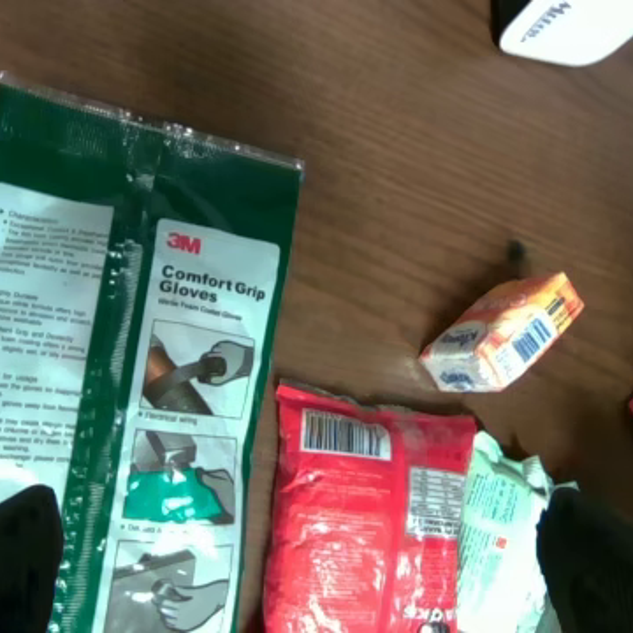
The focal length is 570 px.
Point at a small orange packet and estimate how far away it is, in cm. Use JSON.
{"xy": [512, 324], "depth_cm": 28.0}
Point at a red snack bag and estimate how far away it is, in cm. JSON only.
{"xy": [359, 577], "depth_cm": 25.6}
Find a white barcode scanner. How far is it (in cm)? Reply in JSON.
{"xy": [560, 32], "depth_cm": 33.6}
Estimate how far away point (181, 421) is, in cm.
25.0
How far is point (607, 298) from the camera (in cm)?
37.6
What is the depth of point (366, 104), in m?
0.320
